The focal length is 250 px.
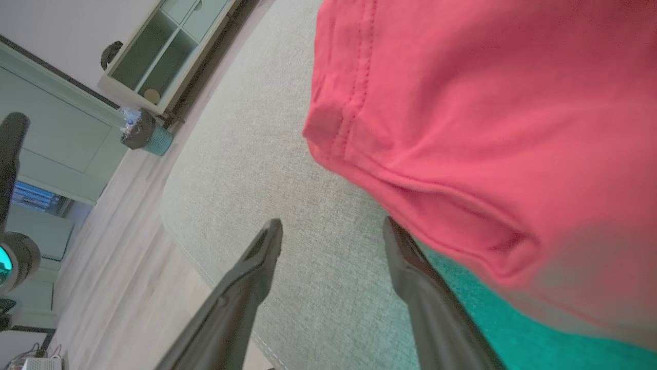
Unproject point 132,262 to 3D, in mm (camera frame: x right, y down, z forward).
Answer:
(-1061, 309, 1343)

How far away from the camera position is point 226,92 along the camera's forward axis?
1.124ft

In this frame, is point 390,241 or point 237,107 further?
point 237,107

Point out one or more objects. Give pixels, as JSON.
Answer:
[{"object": "garment", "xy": [487, 118]}]

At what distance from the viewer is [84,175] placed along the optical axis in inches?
91.37

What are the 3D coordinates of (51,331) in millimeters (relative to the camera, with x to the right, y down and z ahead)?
(-2067, 935, 1761)

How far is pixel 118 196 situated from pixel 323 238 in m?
2.58

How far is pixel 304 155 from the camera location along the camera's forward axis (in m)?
0.18

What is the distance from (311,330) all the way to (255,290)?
0.07m

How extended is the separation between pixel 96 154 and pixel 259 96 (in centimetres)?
303.0

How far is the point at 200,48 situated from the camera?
175.1 cm

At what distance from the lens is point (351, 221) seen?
0.14m

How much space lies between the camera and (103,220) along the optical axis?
206.5 centimetres

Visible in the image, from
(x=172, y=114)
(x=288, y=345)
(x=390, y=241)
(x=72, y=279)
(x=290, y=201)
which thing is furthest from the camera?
(x=72, y=279)

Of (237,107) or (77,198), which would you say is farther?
(77,198)

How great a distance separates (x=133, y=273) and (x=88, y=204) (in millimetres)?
1883

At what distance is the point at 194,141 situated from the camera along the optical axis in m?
0.36

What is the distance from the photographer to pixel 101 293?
4.851 ft
